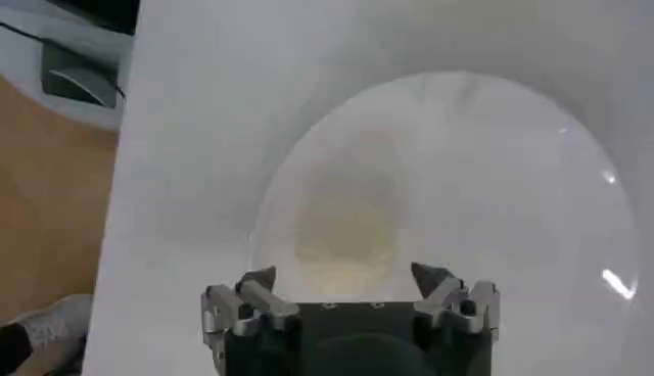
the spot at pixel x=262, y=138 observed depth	27.2 cm
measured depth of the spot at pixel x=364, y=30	27.0 cm
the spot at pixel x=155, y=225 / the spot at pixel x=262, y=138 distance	11.3 cm
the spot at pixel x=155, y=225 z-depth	27.3 cm
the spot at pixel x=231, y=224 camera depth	27.5 cm
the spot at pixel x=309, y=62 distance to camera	27.0 cm
